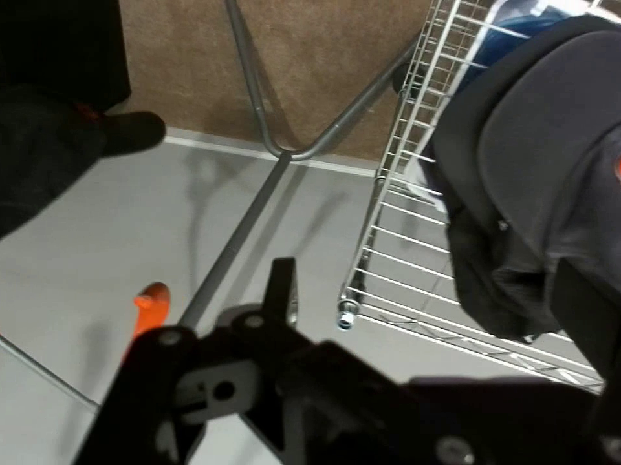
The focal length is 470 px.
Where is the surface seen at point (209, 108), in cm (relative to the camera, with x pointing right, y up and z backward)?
(-32.2, 40.0, -154.4)

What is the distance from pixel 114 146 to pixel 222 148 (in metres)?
0.962

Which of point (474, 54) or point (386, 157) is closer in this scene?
point (474, 54)

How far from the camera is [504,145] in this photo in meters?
0.335

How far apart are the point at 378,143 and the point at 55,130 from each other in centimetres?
104.7

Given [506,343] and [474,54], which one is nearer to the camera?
[474,54]

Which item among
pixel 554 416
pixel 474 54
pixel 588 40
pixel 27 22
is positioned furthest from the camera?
pixel 27 22

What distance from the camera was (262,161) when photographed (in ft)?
4.879

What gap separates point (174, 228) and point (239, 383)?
111.1cm

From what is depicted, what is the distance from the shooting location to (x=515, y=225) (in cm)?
34.5

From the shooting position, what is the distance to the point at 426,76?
1.281 ft

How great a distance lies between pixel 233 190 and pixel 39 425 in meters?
0.751

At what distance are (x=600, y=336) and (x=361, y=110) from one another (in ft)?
3.928

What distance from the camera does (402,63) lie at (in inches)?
51.41

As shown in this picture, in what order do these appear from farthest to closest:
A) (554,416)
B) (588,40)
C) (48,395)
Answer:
(48,395) > (588,40) > (554,416)

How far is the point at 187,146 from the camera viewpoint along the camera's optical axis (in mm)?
1533

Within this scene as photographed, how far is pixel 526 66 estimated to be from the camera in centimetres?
33.0

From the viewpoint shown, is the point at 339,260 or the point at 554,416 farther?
the point at 339,260

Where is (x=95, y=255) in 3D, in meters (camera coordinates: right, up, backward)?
(-0.476, -0.051, -1.086)

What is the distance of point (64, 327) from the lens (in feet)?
3.010

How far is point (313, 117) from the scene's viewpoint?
1.499 meters

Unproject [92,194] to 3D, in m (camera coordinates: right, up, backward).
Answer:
(-0.571, 0.100, -1.284)

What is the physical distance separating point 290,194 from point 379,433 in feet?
4.210
